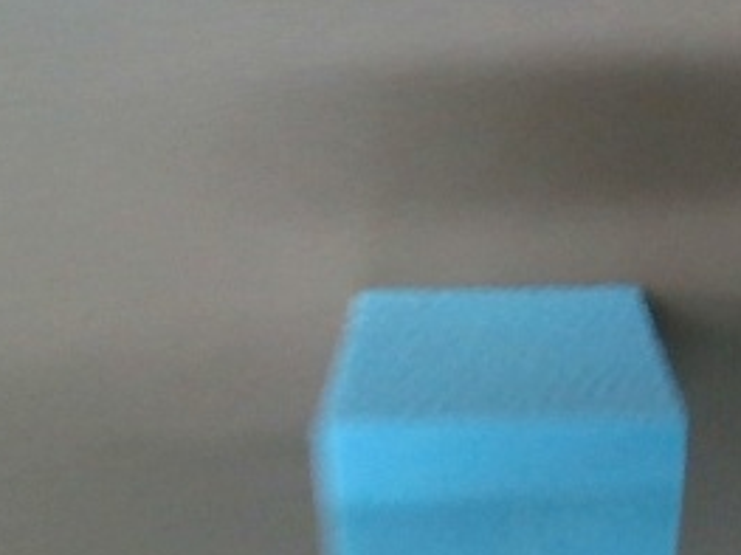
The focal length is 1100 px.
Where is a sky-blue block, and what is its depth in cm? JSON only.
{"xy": [500, 429], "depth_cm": 15.8}
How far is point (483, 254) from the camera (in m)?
0.221
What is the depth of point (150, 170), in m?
0.217
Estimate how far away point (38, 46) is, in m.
0.209
